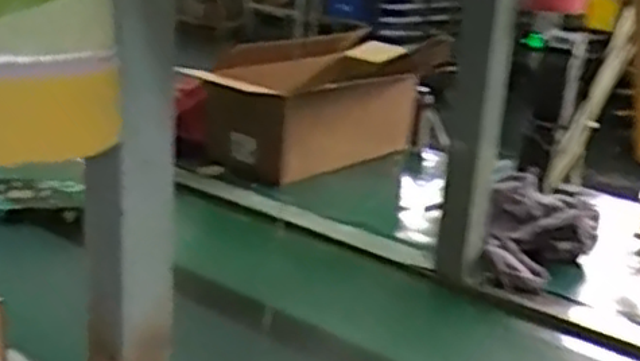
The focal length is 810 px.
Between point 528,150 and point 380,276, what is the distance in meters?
0.291

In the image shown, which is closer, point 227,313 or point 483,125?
point 227,313

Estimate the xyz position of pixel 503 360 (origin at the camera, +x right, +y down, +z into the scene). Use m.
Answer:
(0.171, 0.168, 0.750)

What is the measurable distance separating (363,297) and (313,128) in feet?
1.277

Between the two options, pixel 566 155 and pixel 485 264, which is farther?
pixel 566 155

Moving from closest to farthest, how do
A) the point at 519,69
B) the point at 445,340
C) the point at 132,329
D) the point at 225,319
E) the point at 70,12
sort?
1. the point at 70,12
2. the point at 132,329
3. the point at 225,319
4. the point at 445,340
5. the point at 519,69

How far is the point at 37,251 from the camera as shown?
3.057 feet

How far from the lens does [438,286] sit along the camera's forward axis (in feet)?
2.913

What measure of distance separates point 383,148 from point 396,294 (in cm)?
48.6

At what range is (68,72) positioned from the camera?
39.5cm

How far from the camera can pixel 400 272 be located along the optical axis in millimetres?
924

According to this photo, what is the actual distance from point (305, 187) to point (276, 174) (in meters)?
0.065

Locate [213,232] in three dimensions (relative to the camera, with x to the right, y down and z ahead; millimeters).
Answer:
(-129, 63, 994)

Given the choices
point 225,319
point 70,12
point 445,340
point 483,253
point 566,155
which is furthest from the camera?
point 566,155

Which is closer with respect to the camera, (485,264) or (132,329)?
(132,329)

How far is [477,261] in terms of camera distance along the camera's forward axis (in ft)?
2.930

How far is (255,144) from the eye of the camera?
3.823ft

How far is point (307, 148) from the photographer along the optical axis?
121.2 cm

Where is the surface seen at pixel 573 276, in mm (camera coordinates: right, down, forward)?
(300, 114, 947)

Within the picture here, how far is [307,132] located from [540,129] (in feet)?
1.114

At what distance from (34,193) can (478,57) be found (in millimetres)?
545

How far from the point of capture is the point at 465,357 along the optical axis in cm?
76.3

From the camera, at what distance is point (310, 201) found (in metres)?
1.105
